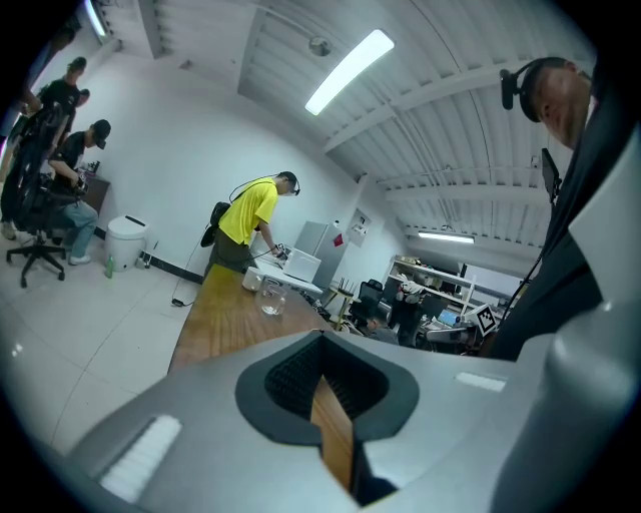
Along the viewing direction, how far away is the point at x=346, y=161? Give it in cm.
The point at x=346, y=161 sits about 256.4 cm away.
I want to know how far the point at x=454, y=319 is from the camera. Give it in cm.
It's roughly 179.9 cm from the lens.
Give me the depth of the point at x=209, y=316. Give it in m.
Its depth is about 0.359 m.
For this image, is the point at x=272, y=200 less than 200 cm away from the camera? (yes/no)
Yes.
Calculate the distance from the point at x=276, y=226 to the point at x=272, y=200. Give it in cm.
approx 96.6 cm
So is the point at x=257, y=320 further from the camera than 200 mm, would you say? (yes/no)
Yes.
